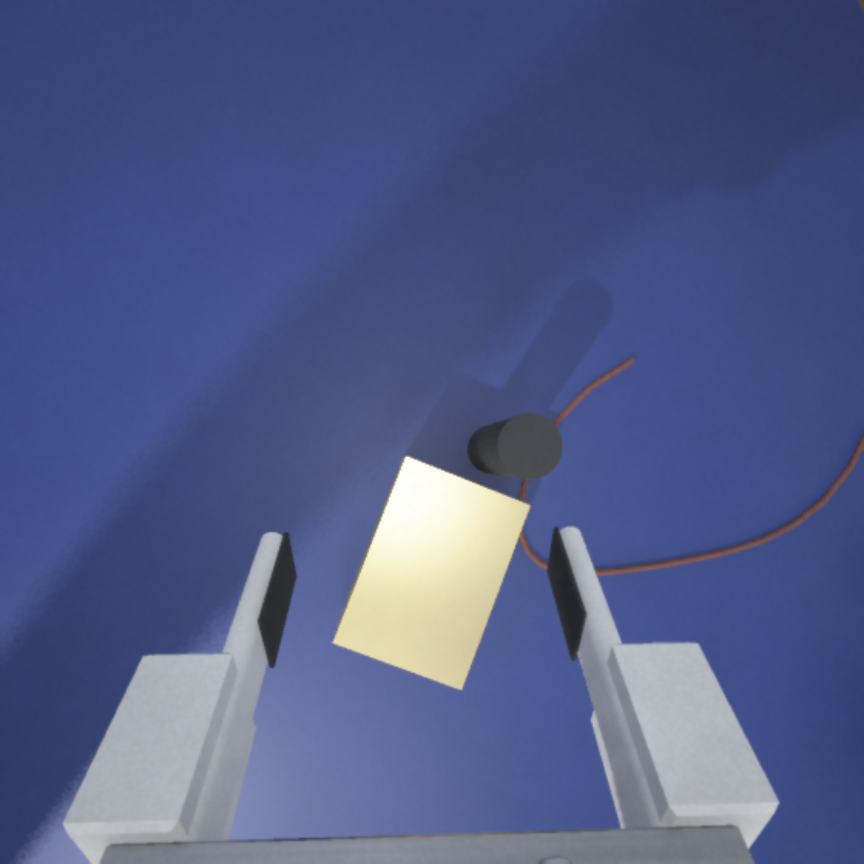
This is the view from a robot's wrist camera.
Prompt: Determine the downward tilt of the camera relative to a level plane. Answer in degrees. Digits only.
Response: 84

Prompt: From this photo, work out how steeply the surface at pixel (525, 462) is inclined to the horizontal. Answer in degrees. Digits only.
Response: 0

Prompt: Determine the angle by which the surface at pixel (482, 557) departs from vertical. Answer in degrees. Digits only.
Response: 90

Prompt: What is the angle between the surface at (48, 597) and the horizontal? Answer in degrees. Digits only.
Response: 0

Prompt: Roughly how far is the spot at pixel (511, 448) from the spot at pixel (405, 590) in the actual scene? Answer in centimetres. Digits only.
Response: 9

